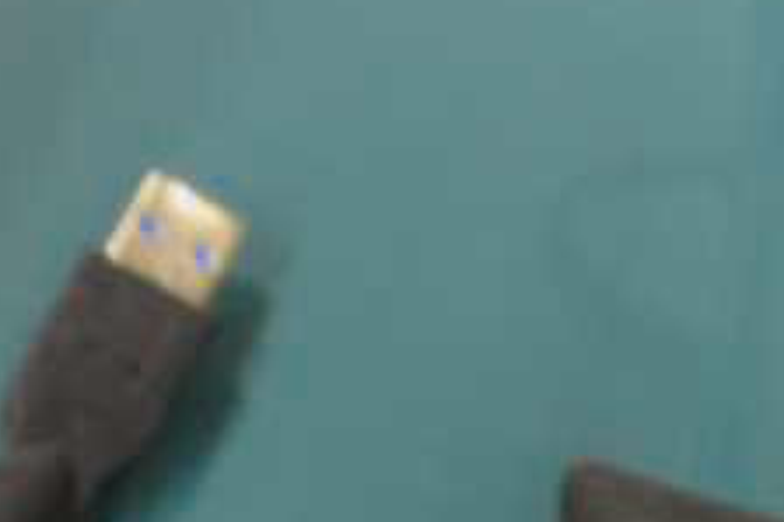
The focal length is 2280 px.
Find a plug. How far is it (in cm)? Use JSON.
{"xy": [173, 239], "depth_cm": 24.2}
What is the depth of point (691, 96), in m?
0.270
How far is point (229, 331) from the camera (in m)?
0.247
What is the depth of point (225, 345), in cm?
24.6
